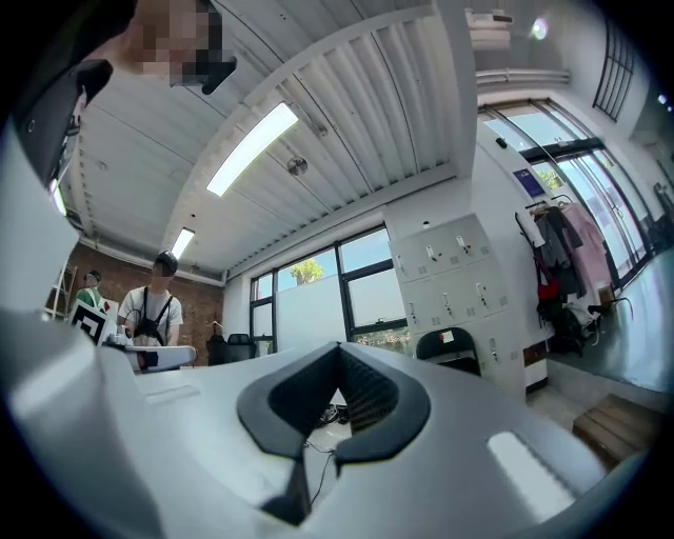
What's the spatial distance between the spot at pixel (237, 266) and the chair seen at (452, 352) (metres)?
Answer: 4.45
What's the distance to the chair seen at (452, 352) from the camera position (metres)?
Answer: 0.95
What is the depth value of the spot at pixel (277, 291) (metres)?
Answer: 3.25
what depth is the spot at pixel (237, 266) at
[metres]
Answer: 3.66
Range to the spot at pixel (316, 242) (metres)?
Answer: 2.71
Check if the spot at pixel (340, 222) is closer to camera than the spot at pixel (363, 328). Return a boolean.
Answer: False
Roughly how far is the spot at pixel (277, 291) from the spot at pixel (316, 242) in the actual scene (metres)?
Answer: 1.44
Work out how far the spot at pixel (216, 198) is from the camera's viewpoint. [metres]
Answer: 1.79
